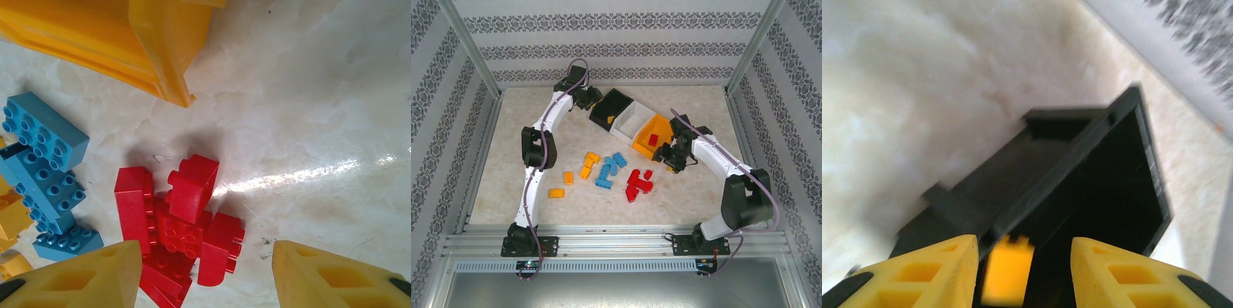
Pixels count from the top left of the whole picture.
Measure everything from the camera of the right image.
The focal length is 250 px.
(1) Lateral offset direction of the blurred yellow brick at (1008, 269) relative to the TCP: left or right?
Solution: left
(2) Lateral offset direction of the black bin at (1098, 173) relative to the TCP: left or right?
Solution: right
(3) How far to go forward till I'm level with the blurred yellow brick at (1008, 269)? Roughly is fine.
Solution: 6 cm
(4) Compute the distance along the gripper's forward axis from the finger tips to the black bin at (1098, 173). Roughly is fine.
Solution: 12 cm
